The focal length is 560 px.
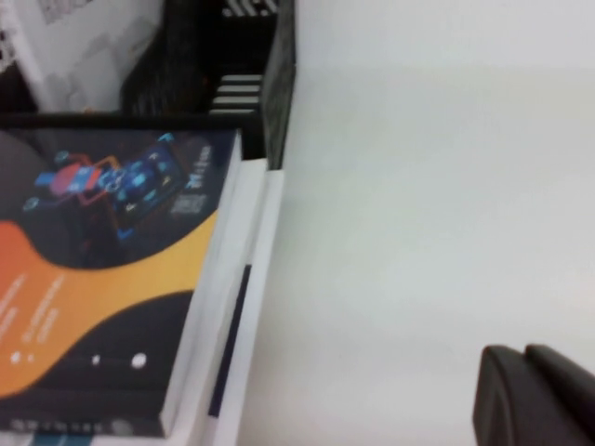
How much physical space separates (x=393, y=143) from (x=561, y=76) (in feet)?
0.650

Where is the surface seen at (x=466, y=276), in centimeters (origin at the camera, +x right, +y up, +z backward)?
(10.5, -2.5, -34.8)

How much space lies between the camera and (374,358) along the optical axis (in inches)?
12.04

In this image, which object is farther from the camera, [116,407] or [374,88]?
[374,88]

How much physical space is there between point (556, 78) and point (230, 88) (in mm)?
304

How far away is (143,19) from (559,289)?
35.9 cm

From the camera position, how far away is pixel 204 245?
0.786 feet

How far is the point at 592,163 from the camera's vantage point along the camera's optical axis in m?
0.431

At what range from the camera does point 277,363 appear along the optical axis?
1.000 feet

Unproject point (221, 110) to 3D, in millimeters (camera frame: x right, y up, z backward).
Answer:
(-66, 112, -505)

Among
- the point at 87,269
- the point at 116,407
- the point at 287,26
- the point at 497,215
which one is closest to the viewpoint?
the point at 116,407

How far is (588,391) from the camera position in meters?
0.093

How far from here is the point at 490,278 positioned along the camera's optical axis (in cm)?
34.7

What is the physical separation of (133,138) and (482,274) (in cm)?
22.0

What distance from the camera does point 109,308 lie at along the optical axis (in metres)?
0.214

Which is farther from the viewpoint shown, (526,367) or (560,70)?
(560,70)

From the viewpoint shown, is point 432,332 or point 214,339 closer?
point 214,339

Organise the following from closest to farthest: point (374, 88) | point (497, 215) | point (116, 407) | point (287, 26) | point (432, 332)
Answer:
point (116, 407), point (432, 332), point (497, 215), point (287, 26), point (374, 88)

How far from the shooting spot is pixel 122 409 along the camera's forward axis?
0.606 feet

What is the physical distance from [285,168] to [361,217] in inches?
3.15

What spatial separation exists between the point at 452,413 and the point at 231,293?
126 millimetres

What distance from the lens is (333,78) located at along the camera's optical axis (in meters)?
0.541

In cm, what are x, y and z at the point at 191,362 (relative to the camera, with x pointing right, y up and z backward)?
(-3.9, -4.8, -21.3)
